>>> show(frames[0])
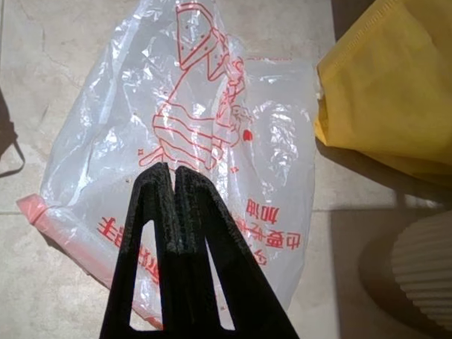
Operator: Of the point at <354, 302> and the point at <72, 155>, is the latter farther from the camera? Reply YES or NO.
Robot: NO
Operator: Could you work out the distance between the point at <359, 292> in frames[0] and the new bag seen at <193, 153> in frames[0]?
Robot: ~12 inches
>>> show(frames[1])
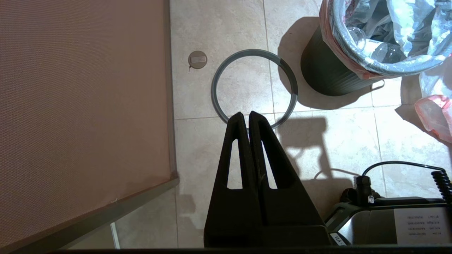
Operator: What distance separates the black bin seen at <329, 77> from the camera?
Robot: ~24 inches
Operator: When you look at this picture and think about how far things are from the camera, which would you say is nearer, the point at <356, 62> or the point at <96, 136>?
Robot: The point at <96, 136>
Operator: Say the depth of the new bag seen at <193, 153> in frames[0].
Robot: ~25 inches
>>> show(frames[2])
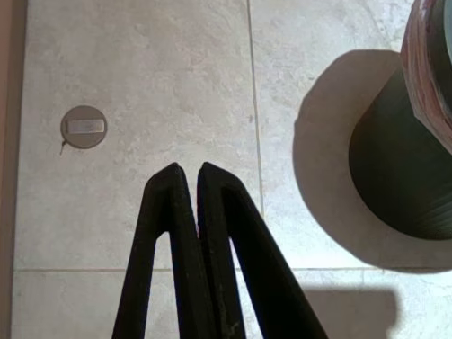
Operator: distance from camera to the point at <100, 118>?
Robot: ~29 inches
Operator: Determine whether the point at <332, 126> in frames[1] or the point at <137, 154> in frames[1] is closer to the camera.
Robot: The point at <137, 154> in frames[1]
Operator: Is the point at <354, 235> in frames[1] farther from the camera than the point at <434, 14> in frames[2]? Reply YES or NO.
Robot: NO
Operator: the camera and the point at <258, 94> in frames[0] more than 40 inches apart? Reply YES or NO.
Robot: NO
